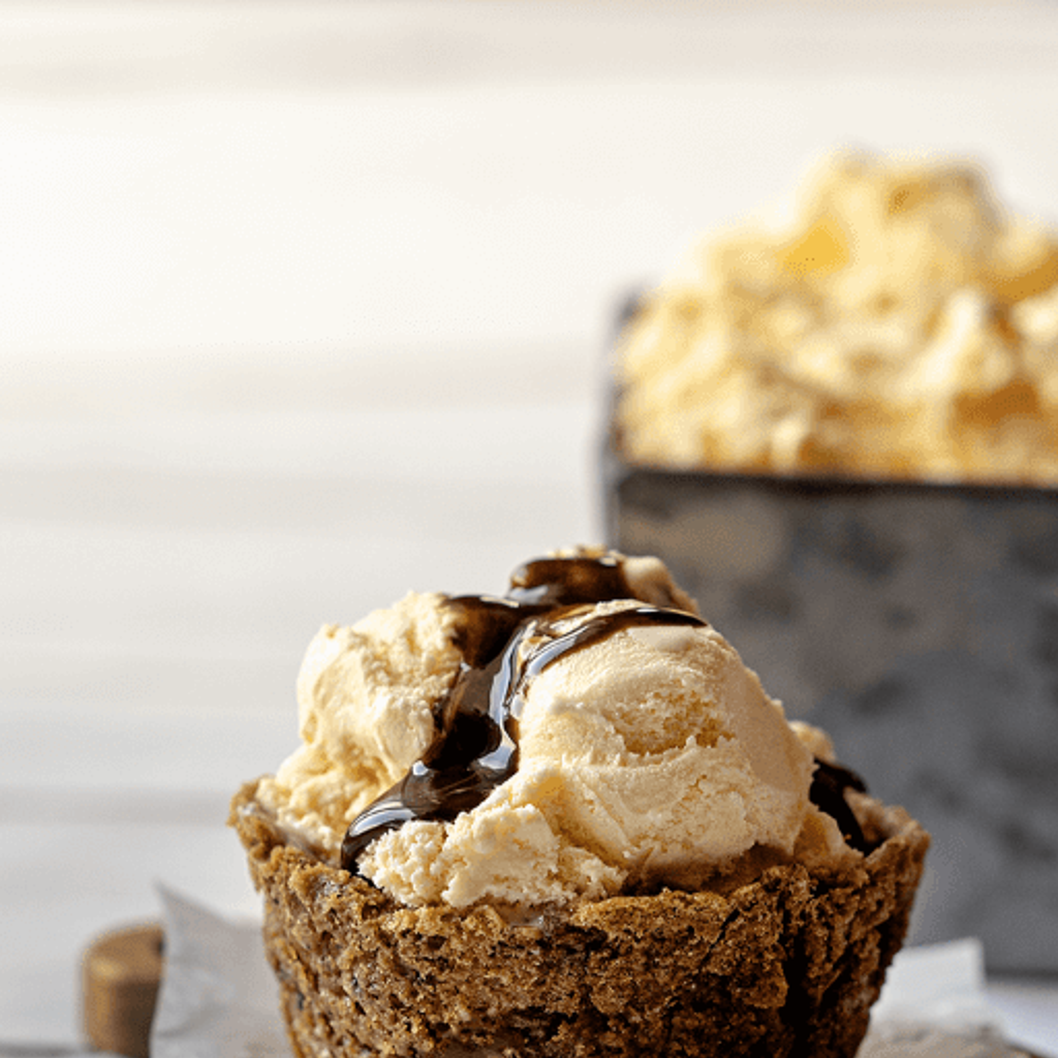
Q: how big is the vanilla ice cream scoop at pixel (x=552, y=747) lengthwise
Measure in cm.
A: 6.3 centimeters
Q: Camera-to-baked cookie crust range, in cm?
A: 44.5 centimeters
